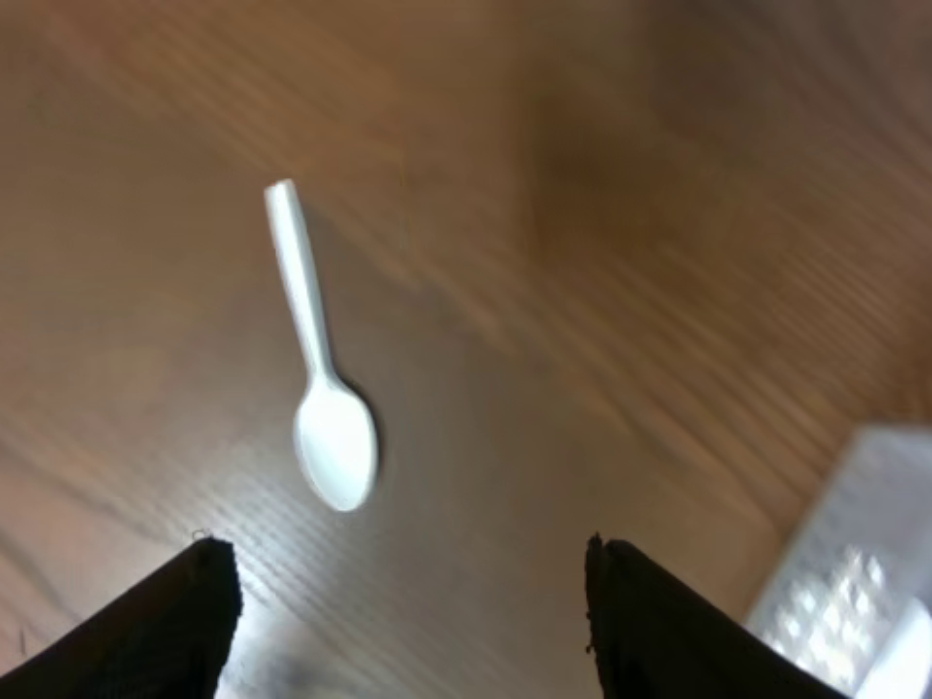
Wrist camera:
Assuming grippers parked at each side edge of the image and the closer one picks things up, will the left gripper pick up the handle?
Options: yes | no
yes

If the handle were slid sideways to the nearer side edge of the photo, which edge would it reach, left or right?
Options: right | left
left

